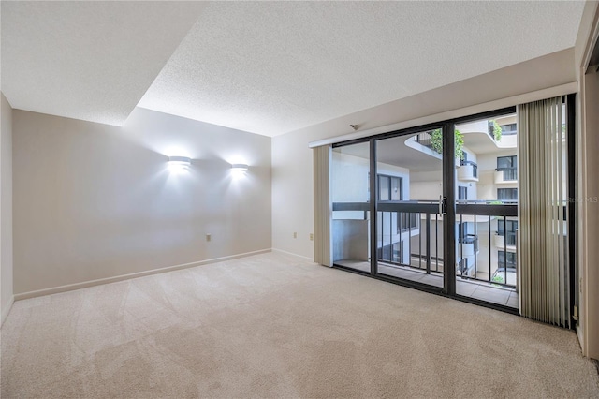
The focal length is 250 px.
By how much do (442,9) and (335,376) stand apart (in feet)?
8.03

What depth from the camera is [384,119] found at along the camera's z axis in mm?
3307

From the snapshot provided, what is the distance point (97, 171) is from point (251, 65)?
8.20 feet

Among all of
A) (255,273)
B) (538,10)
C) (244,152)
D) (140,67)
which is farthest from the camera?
(244,152)

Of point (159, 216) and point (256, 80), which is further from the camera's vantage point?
point (159, 216)

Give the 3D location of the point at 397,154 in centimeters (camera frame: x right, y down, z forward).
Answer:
(155, -72, 392)

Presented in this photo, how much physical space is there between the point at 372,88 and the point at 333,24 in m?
1.21

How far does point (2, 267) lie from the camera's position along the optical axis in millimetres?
2336

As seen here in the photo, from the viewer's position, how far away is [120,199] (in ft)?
11.1

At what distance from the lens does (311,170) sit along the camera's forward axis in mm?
4332

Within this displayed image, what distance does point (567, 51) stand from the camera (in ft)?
6.74

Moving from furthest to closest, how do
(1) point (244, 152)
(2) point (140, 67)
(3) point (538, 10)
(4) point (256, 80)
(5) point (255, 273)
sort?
(1) point (244, 152), (5) point (255, 273), (4) point (256, 80), (2) point (140, 67), (3) point (538, 10)

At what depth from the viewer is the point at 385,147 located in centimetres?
368

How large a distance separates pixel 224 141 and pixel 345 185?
2.28m

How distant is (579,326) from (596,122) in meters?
1.52

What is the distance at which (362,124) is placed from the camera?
140 inches

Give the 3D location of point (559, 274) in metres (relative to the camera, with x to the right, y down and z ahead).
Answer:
(2.19, 0.63, 2.09)

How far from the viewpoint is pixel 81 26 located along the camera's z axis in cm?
151

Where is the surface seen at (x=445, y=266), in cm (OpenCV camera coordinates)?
(165, 76, 281)

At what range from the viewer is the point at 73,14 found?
1.41m

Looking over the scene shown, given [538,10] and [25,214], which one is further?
[25,214]

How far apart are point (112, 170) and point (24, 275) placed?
57.8 inches
